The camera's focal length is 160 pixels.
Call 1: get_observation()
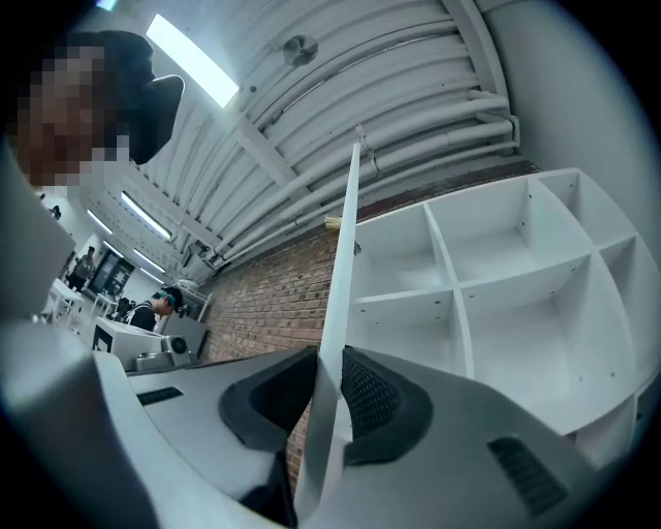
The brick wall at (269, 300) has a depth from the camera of 4 ft.
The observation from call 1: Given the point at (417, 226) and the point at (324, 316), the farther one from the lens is the point at (324, 316).
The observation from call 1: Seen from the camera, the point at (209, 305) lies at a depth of 7 ft.
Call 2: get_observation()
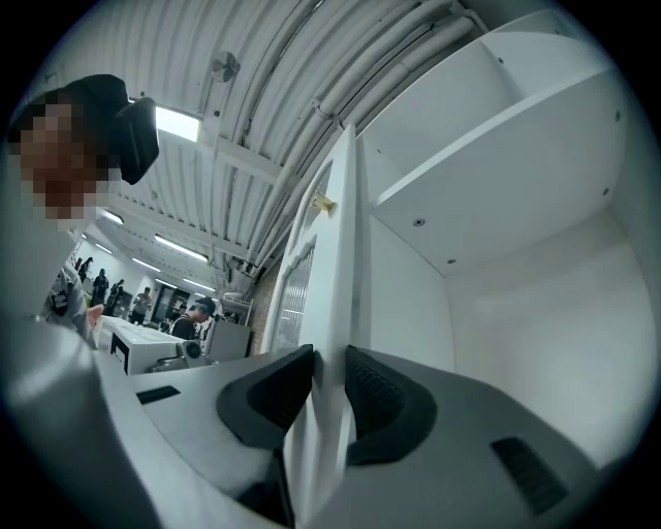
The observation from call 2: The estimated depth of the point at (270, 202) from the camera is 4 ft.
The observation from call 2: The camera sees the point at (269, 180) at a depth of 4 ft.
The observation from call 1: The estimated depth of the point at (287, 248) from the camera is 5 ft.
